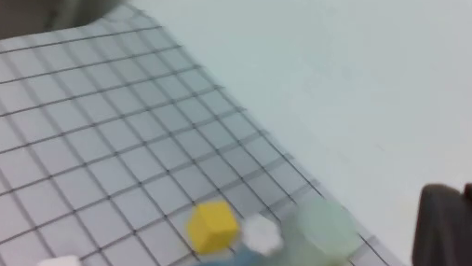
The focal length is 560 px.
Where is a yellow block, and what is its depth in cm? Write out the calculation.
Position in the image: (212, 227)
Opposite edges: (203, 204), (221, 249)
Size in the image = √((221 − 203)² + (249 − 204)²) = 48 px
Actual size ≈ 4.4 cm
Depth = focal length × actual size ÷ size in the image = 560 × 4.4 ÷ 48 = 51.3 cm
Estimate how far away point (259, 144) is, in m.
0.647
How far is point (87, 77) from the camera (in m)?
0.620
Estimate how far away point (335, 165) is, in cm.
61.3
